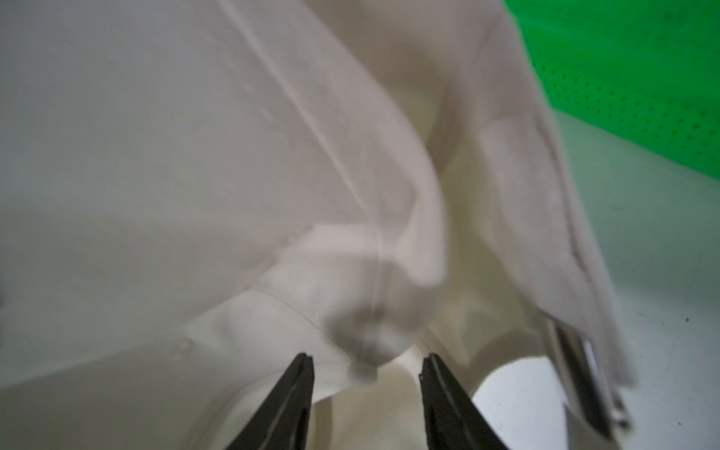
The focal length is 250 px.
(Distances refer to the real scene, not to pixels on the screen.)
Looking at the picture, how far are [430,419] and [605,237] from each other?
199mm

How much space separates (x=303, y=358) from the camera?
0.090 meters

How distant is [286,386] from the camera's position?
76 mm

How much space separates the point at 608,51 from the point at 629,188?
114 millimetres

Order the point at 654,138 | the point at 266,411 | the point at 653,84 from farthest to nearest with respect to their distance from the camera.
1. the point at 654,138
2. the point at 653,84
3. the point at 266,411

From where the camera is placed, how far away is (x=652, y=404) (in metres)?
0.165

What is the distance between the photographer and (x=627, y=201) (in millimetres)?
191

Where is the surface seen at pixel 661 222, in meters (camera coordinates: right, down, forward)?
(0.216, 0.000, 0.182)

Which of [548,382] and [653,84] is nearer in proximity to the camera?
[653,84]

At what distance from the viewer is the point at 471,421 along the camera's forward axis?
63 mm

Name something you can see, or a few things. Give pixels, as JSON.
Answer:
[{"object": "metal buckle", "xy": [576, 351]}, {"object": "bunched crown", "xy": [233, 156]}]

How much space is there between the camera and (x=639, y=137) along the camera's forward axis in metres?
0.182

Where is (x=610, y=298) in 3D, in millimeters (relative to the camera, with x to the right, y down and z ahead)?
(181, 51, 184)

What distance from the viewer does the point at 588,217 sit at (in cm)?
19.8

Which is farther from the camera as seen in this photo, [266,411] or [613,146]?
[613,146]

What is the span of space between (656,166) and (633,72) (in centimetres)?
9.9

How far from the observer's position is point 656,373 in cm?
16.7

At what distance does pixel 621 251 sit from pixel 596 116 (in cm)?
9.6
